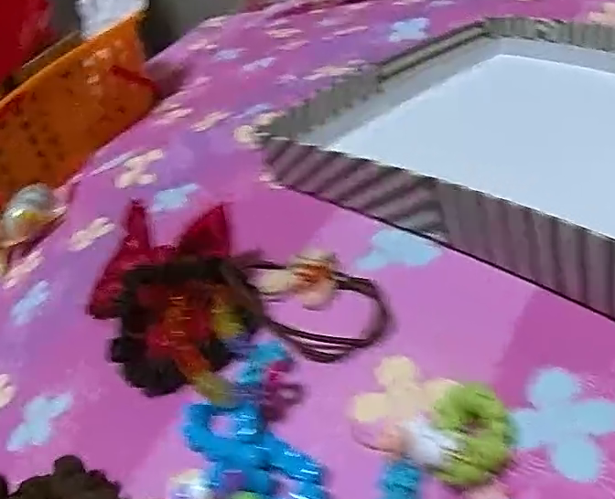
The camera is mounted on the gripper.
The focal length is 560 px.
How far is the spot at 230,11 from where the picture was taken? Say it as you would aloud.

One hundred fifty-six centimetres

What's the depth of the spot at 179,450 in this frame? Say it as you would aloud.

Twenty centimetres

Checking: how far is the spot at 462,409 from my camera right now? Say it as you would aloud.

Sixteen centimetres

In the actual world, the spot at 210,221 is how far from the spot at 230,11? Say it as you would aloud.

One hundred forty-nine centimetres

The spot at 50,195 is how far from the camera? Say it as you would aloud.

Forty-seven centimetres

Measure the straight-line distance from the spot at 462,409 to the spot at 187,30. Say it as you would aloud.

One hundred seventy-seven centimetres

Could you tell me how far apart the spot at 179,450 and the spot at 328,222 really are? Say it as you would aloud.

Fourteen centimetres

